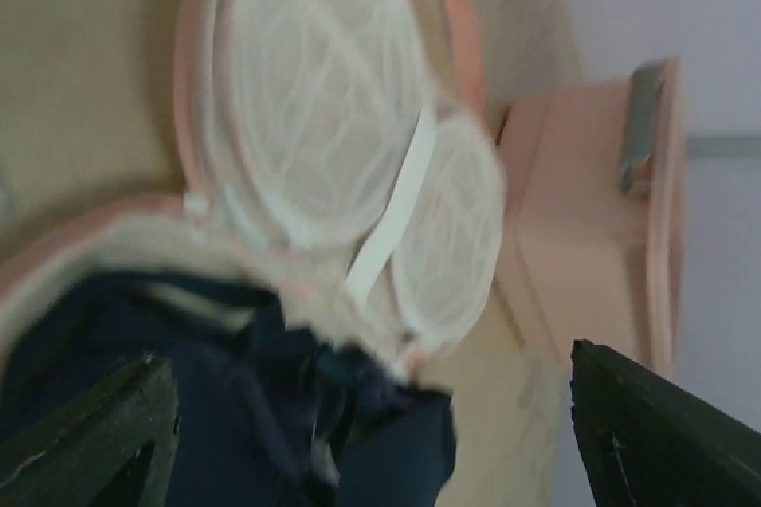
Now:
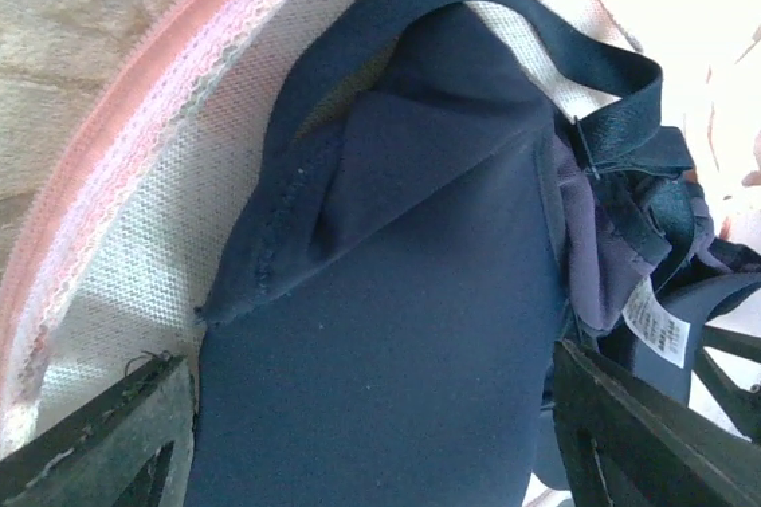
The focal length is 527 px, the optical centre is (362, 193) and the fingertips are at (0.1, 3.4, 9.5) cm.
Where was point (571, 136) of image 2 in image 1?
[229, 344]
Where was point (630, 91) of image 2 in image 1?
[263, 309]
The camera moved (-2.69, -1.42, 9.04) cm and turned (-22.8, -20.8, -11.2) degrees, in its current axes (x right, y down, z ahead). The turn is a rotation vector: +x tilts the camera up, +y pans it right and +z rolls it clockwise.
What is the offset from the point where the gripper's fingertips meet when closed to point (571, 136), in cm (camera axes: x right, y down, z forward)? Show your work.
Same point in image 1: (229, 344)
Lens distortion: small
Without the rotation = (229, 344) rotated by (22.8, 20.8, 11.2) degrees = (420, 119)
Parallax in x = 420 - 571 = -151 px
Pixels from centre = 420 - 362 = 58 px
Depth = (focal length * move right - pixels from centre * move ahead) / parallax = (527 * (-2.69) - 58 * 9.04) / (-151) = (-1417.63 - 524.32) / (-151) = -1941.95 / (-151) = 12.9 cm
Right of the camera = (x - centre x) * depth / focal length = (571 - 362) * 12.9 / 527 = 5.1 cm
Down from the camera = (y - centre y) * depth / focal length = (136 - 193) * 12.9 / 527 = -1.4 cm
From the fingertips = (right, down, depth) - fingertips = (5.1, -1.4, 12.9) - (0.1, 3.4, 9.5) = (5.0, -4.8, 3.4) cm
If I closed now, would that point be between the fingertips? no
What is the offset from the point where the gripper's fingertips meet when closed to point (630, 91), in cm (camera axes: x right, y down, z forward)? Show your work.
Same point in image 1: (263, 309)
Lens distortion: small
Without the rotation = (263, 309) rotated by (22.8, 20.8, 11.2) degrees = (458, 93)
Parallax in x = 458 - 630 = -172 px
Pixels from centre = 458 - 362 = 96 px
Depth = (focal length * move right - pixels from centre * move ahead) / parallax = (527 * (-2.69) - 96 * 9.04) / (-172) = (-1417.63 - 867.84) / (-172) = -2285.47 / (-172) = 13.3 cm
Right of the camera = (x - centre x) * depth / focal length = (630 - 362) * 13.3 / 527 = 6.8 cm
Down from the camera = (y - centre y) * depth / focal length = (91 - 193) * 13.3 / 527 = -2.6 cm
From the fingertips = (right, down, depth) - fingertips = (6.8, -2.6, 13.3) - (0.1, 3.4, 9.5) = (6.7, -6.0, 3.8) cm
If I closed now, would that point be between the fingertips? no
